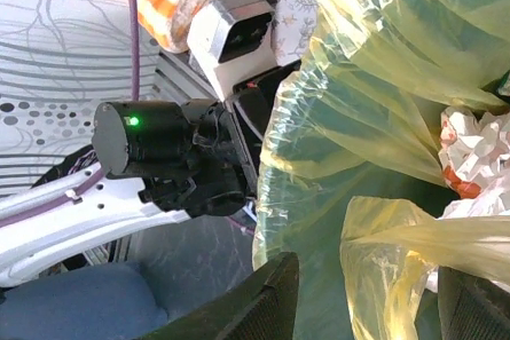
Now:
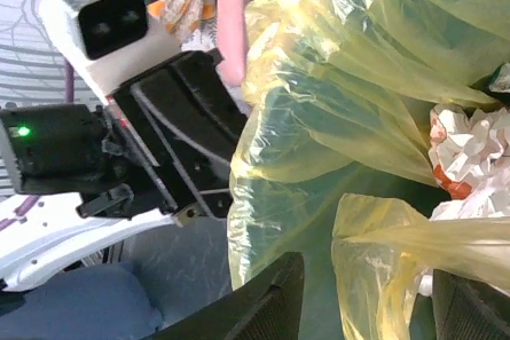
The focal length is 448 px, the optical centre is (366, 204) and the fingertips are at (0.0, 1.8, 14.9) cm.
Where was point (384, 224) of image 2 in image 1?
[391, 224]
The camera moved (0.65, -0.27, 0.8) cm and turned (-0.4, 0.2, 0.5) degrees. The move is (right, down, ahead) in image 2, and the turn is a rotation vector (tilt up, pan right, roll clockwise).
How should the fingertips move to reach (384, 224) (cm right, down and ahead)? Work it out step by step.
Same point in image 1: (391, 224)
Lens distortion: small
With the camera's turn undone = (391, 224) rotated by (0.4, -0.2, -0.5) degrees = (390, 221)
Shift in x = 390 - 384 = 6 px, too small to triangulate
Depth by eye ~ 14.5 cm
Right of the camera = (x - centre x) * depth / focal length = (384 - 366) * 14.5 / 448 = 0.6 cm
Down from the camera = (y - centre y) * depth / focal length = (224 - 204) * 14.5 / 448 = 0.6 cm
From the fingertips = (right, down, depth) - fingertips = (0.6, 0.6, 14.5) - (0.0, 1.8, 14.9) = (0.6, -1.2, -0.4) cm
Between the fingers? maybe
